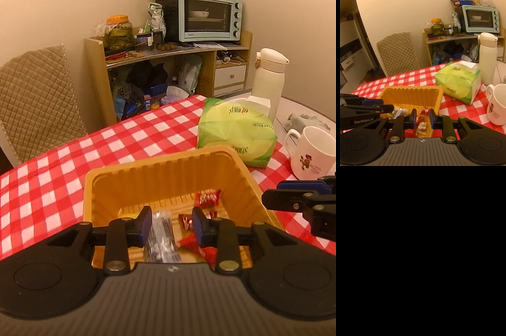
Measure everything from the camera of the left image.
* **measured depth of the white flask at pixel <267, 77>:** 31.9 centimeters
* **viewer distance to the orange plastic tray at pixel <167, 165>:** 26.5 centimeters
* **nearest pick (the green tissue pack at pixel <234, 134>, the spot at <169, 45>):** The green tissue pack at pixel <234, 134>
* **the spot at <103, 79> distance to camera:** 72.4 centimeters
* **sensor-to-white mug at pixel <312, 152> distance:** 25.1 centimeters
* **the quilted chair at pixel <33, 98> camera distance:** 71.3 centimeters
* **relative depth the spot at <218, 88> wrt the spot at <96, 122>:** -17.0 centimeters
